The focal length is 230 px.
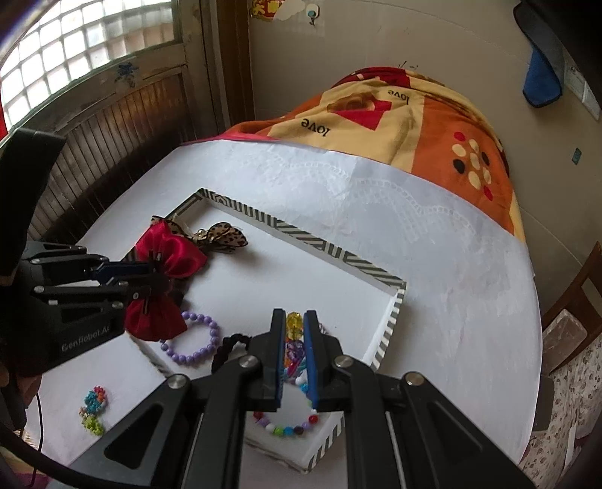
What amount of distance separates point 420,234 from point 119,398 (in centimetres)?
44.3

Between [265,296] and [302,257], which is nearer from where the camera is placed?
[265,296]

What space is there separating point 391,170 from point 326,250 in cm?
16.3

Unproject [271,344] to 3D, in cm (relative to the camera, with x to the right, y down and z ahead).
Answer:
(-0.8, 3.7, 9.3)

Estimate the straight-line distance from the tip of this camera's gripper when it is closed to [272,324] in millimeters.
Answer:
25

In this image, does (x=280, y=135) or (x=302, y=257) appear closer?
(x=302, y=257)

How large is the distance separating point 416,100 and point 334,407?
575 millimetres

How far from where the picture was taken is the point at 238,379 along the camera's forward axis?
0.226 feet

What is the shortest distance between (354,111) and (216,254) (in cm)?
34.5

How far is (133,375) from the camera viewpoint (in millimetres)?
199

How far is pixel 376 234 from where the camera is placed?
0.952 feet

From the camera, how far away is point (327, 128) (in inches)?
14.35

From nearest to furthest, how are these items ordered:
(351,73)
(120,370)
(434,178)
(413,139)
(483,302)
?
(120,370) < (483,302) < (434,178) < (413,139) < (351,73)

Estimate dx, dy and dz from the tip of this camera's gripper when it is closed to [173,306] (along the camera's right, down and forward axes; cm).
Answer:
(-9.9, 0.5, 4.2)

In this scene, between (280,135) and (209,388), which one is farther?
(280,135)

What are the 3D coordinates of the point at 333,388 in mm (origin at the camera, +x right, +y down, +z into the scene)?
(14, 45, 69)

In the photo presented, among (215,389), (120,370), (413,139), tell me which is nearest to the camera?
(215,389)

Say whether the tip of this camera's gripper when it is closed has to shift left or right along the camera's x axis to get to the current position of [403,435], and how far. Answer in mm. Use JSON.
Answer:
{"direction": "right", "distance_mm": 34}

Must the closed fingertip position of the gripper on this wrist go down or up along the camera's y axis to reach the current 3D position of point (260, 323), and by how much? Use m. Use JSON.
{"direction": "down", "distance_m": 0.037}

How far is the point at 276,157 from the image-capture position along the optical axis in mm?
357

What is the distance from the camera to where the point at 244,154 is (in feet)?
1.223

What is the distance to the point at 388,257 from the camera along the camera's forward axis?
28.2cm

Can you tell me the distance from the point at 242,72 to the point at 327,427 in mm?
863

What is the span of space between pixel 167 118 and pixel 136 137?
0.352 feet

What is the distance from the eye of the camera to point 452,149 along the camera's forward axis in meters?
0.314

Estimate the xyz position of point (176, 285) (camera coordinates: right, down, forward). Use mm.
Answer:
(-141, 35, 259)

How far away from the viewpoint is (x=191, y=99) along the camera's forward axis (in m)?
0.506
